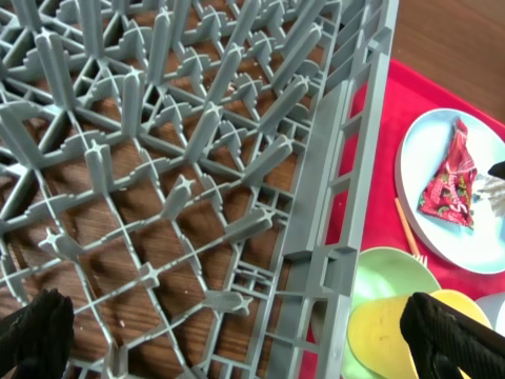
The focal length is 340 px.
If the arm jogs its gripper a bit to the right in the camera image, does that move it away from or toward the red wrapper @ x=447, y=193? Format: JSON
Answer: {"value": "toward"}
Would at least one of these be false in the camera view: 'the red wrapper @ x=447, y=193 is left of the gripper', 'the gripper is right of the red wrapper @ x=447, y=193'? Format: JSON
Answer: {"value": "yes"}
